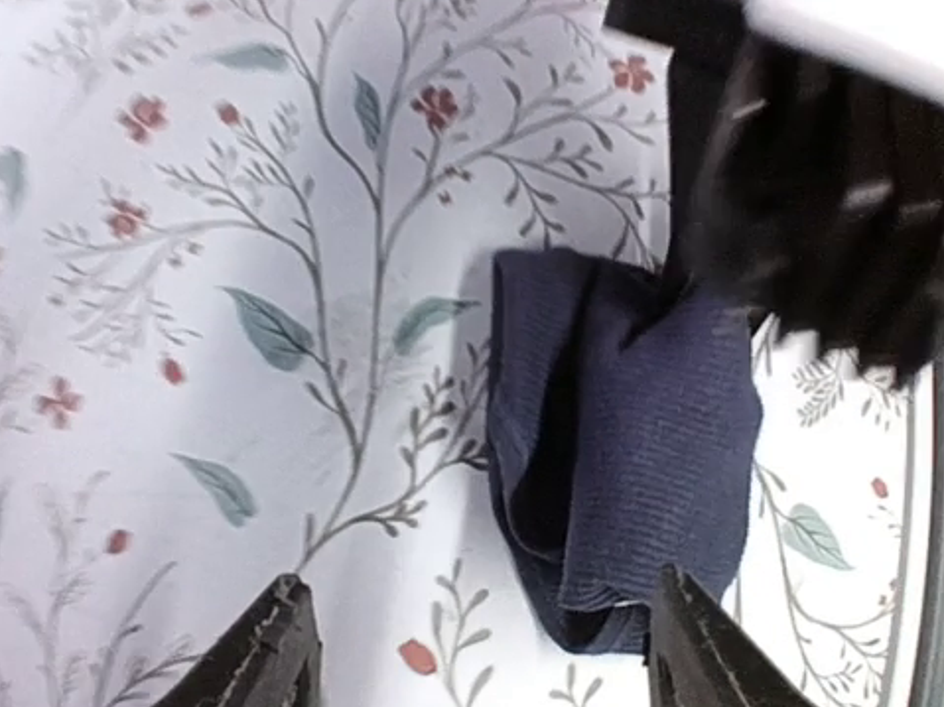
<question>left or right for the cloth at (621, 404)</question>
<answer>Right.</answer>
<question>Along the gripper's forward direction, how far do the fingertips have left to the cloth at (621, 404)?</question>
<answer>2.2 inches.</answer>
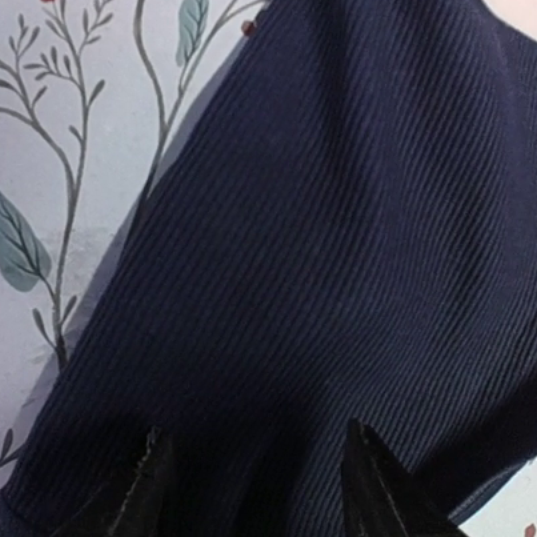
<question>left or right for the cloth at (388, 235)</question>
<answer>Right.</answer>
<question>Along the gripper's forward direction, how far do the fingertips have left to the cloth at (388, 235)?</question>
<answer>1.4 inches.</answer>
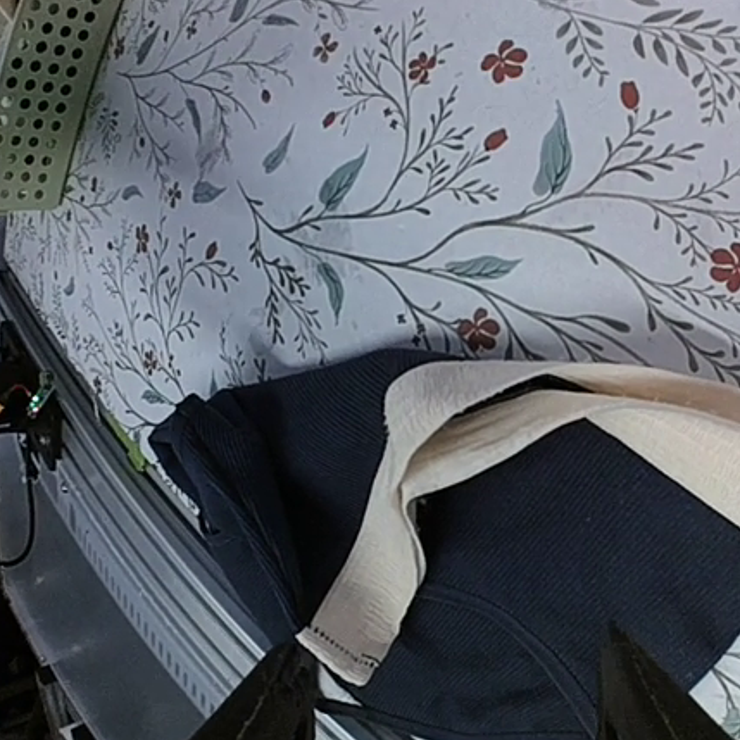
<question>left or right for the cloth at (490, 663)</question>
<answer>Right.</answer>
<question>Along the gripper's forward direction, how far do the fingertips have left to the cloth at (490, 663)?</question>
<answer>3.1 inches.</answer>
